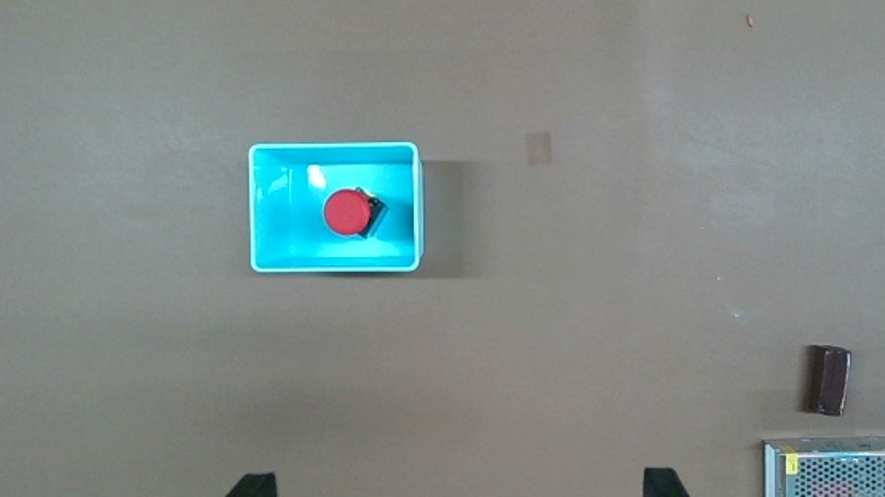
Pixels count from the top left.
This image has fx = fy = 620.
(1) In the tool frame, where vertically is the box at column 277, row 259 compared with the gripper's line of pointing?
Solution: up 2.1 cm
(2) How far left or right should I steer the arm to line up with the button at column 347, row 211?
Solution: left 11.7 cm
